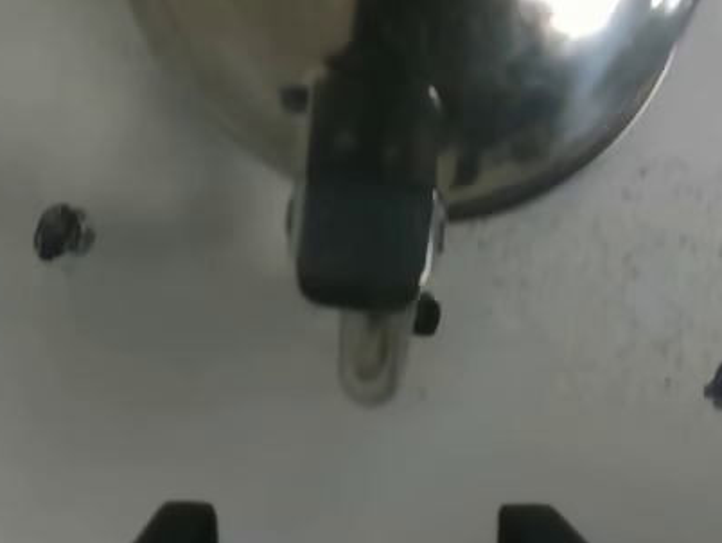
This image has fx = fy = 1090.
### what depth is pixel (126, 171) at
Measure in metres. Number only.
0.251

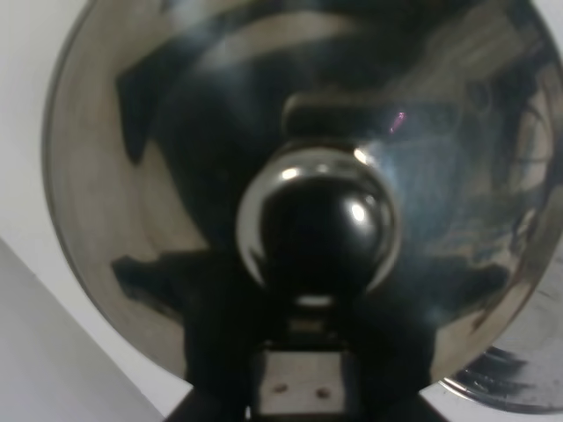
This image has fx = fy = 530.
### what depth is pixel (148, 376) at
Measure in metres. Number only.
0.404

